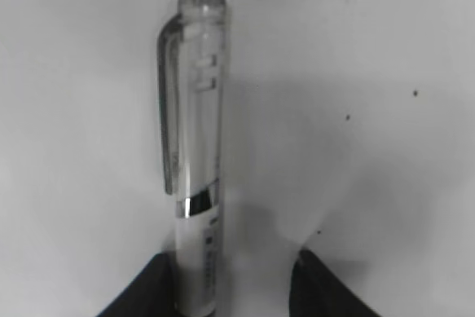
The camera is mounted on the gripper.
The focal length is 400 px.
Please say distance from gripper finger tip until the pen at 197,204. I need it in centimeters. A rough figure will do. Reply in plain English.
3 cm away.
